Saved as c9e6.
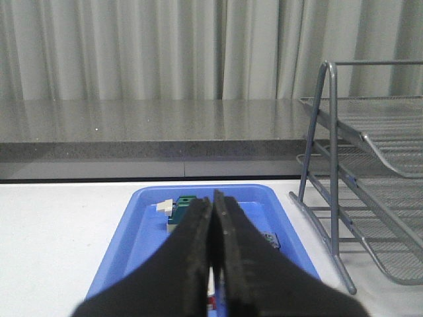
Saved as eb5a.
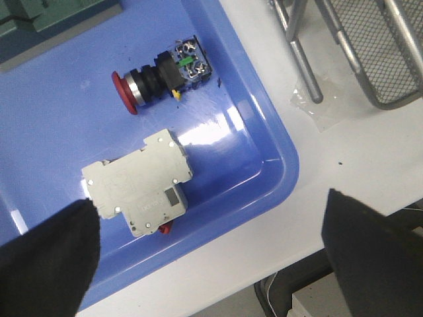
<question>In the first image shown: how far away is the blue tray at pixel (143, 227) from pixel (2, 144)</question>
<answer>around 39.5cm</answer>
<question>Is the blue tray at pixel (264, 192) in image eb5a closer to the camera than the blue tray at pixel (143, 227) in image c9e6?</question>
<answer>yes</answer>
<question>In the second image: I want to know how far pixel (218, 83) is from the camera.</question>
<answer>around 28.6cm</answer>
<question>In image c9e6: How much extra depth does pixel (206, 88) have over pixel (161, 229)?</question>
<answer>around 74.2cm</answer>
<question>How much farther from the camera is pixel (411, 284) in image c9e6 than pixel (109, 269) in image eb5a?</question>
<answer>8.5cm</answer>
